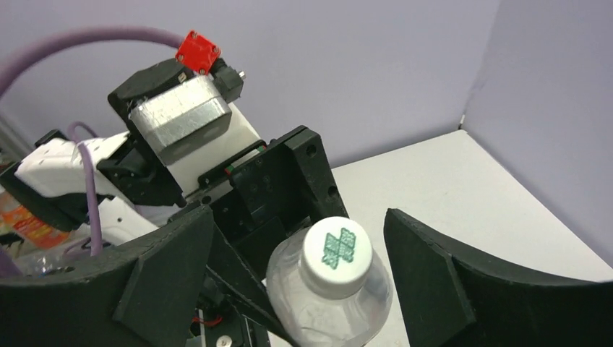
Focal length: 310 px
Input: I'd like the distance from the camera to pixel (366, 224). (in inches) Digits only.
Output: 29.7
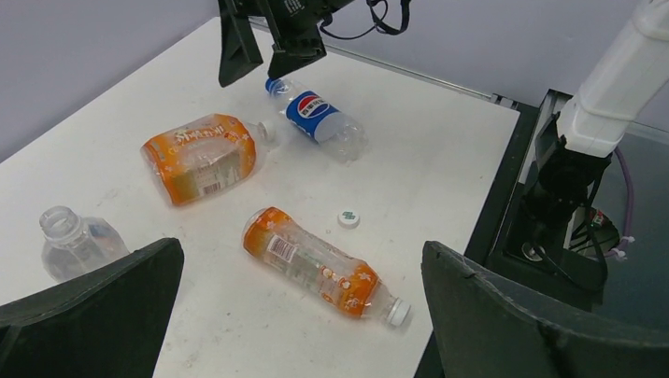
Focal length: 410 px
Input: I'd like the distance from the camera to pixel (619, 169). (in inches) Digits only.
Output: 26.3
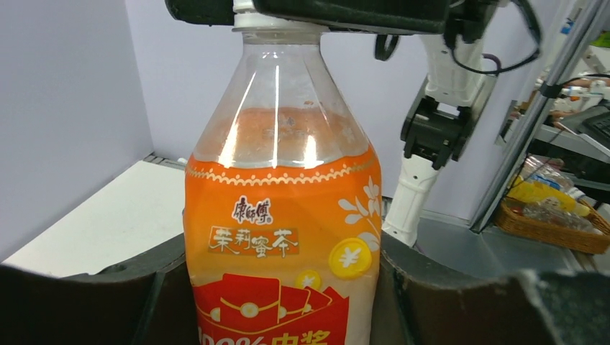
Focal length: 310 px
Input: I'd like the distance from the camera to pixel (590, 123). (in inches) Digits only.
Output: 20.3
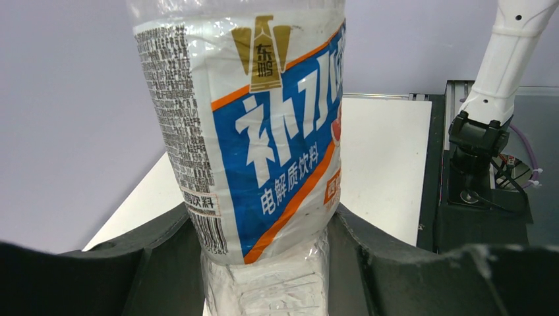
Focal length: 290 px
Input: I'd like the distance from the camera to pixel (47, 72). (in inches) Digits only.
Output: 22.1
